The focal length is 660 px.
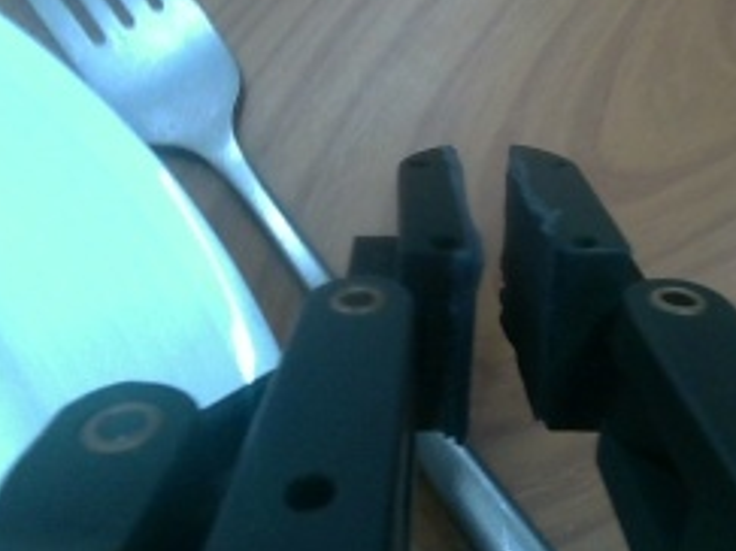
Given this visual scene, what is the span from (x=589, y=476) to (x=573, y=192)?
5.8 cm

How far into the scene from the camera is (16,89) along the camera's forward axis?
0.089 meters

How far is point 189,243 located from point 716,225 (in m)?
0.100

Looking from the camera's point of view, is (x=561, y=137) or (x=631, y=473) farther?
(x=561, y=137)

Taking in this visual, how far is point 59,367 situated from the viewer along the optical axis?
9.2 cm

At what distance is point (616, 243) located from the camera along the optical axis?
0.260 ft

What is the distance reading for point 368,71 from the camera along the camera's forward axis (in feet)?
0.404

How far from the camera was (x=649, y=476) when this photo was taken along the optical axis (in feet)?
0.240

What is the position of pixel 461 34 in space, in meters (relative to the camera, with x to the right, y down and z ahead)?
(0.018, -0.046, 0.125)

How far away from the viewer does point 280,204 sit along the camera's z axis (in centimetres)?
11.9

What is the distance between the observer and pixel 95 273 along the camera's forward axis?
90 millimetres

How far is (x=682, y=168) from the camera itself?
0.126 m

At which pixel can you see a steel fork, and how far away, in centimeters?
(192, 92), 11.9 centimeters

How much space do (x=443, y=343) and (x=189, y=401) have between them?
32mm

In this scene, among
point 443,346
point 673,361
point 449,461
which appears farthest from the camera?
point 449,461

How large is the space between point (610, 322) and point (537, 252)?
1.3 cm

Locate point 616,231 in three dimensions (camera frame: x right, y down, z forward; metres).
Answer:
(0.032, -0.006, 0.082)
